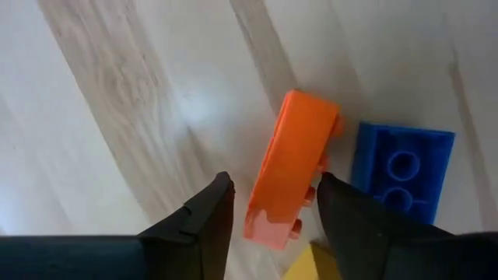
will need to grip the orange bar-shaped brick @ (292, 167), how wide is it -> ~2 cm
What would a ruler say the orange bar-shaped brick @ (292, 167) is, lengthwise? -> ~7 cm
